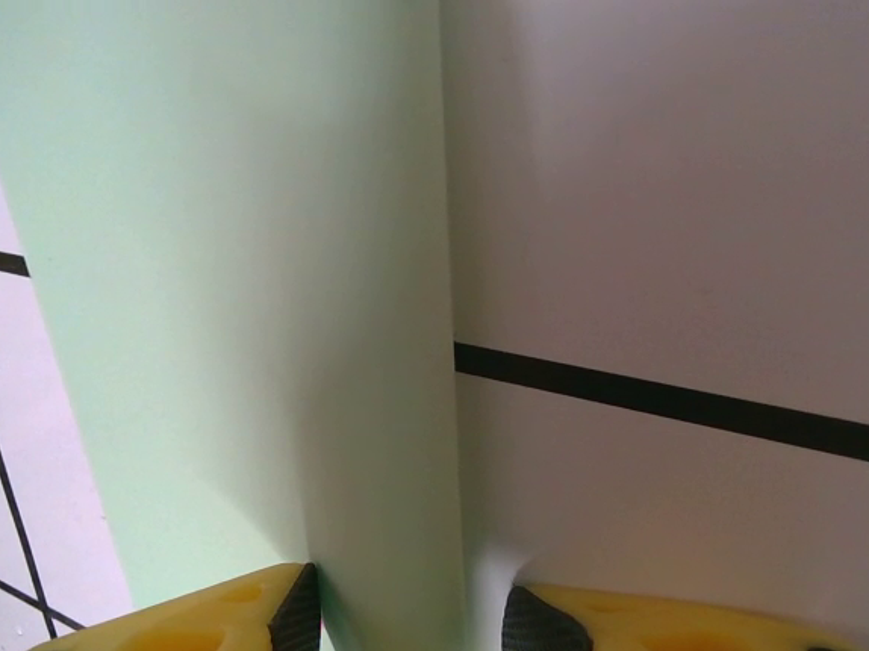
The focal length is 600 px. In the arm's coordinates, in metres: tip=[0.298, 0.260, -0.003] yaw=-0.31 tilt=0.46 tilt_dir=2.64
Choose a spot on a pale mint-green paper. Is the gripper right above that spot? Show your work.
Pale mint-green paper: pixel (223, 167)
Where the gripper would land: (432, 590)
Offset right in the picture ≈ -0.019 m
Offset up in the picture ≈ 0.063 m
Picture right, in the arm's axes = (cos(yaw), sin(yaw)) = (cos(-0.31), sin(-0.31)) = (0.952, -0.305)
Picture up, in the arm's axes = (-sin(yaw), cos(yaw)) = (0.305, 0.952)
Move = offset right × picture right + offset up × picture up = -0.019 × (0.952, -0.305) + 0.063 × (0.305, 0.952) = (0.001, 0.066) m
Goal = tip + move = (0.298, 0.260) + (0.001, 0.066) = (0.299, 0.326) m
Length of the move = √(0.001² + 0.066²) = 0.066 m
Lined up (within 0.02 m)? 0.066 ≥ 0.02, so no
